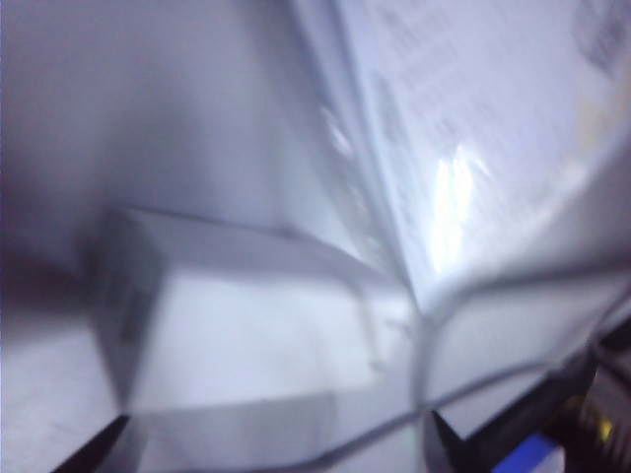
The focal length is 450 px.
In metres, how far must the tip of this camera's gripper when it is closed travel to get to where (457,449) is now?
0.036

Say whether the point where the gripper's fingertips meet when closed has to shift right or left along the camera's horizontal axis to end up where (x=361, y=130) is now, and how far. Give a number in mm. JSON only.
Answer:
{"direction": "right", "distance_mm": 21}

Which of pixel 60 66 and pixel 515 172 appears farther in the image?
pixel 515 172

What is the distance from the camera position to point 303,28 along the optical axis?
4.53 inches

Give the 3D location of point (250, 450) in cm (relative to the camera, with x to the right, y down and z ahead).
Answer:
(-2.7, 7.9, 16.7)

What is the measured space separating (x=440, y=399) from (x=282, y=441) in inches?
3.80

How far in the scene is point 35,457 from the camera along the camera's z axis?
120mm

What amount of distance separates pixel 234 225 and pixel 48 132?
5.1 centimetres

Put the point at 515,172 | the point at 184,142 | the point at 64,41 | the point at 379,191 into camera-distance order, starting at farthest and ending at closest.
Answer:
the point at 515,172 > the point at 379,191 > the point at 184,142 > the point at 64,41

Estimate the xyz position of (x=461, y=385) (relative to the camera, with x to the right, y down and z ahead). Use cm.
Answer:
(7.5, 8.0, 24.3)

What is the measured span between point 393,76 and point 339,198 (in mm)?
41

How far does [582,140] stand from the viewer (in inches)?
7.94

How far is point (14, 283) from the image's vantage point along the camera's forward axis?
0.103 meters

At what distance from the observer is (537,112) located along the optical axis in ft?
0.567

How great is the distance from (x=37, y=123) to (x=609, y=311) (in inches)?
14.70

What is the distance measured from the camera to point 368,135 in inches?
5.38

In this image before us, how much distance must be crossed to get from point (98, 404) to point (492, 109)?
156 mm

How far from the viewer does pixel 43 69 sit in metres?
0.092

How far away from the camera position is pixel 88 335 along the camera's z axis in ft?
0.384

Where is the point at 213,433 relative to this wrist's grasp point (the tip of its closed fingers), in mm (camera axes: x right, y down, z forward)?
(-28, 29, 59)

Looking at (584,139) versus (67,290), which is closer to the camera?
(67,290)

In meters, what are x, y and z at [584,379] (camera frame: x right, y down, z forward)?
(0.201, 0.110, 0.346)

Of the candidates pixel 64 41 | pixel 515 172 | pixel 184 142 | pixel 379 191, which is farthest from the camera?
pixel 515 172

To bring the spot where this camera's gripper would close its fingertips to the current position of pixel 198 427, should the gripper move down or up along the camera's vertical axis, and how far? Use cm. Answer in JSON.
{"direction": "down", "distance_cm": 2.5}

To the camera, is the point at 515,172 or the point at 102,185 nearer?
the point at 102,185

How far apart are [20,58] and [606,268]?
1.096 feet

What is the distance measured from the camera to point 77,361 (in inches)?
4.64
